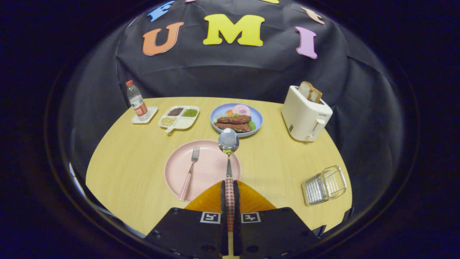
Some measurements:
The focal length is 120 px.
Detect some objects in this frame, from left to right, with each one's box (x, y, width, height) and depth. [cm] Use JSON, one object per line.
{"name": "white divided dish", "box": [131, 106, 27, 18], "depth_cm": 46.7}
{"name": "white divided dish", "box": [158, 105, 42, 27], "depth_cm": 41.8}
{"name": "pink plate", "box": [164, 140, 77, 62], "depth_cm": 29.3}
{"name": "fork", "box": [179, 147, 21, 54], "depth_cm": 32.8}
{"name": "blue plate", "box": [210, 103, 53, 34], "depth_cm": 47.4}
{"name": "grilled meat", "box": [214, 122, 38, 11], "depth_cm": 38.7}
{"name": "grilled meat", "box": [217, 115, 34, 9], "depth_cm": 41.4}
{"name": "white toaster", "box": [281, 86, 52, 56], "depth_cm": 33.3}
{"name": "bread slice", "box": [298, 81, 24, 22], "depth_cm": 36.0}

